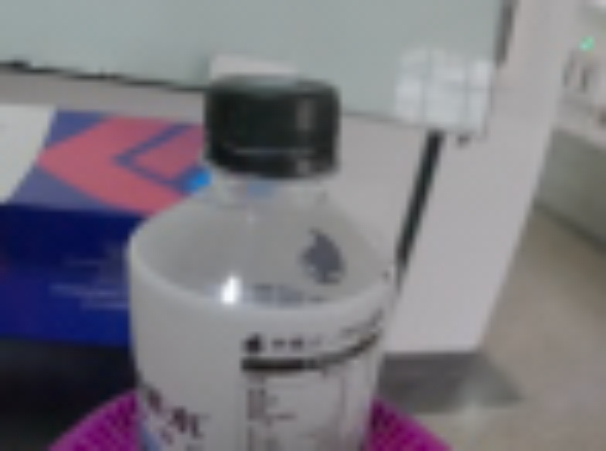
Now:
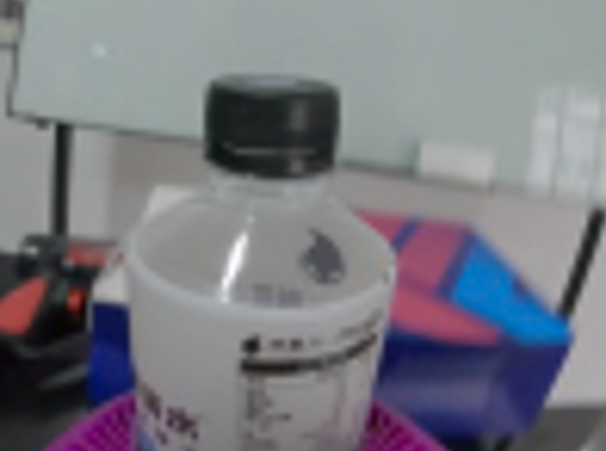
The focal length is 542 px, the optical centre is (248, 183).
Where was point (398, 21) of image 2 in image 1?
out of view
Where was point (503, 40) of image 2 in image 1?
out of view
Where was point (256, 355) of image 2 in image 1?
moved
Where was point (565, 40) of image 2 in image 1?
out of view
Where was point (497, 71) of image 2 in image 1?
out of view
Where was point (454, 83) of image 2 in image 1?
out of view
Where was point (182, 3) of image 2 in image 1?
out of view
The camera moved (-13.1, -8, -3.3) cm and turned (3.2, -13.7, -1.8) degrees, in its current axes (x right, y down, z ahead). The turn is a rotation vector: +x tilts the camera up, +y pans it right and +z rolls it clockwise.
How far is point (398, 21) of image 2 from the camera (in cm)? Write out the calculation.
Match in image 1: out of view, so can't triangulate
Depth: about 83.9 cm
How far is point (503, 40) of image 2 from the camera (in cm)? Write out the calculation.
Match in image 1: out of view, so can't triangulate
Depth: about 83.6 cm
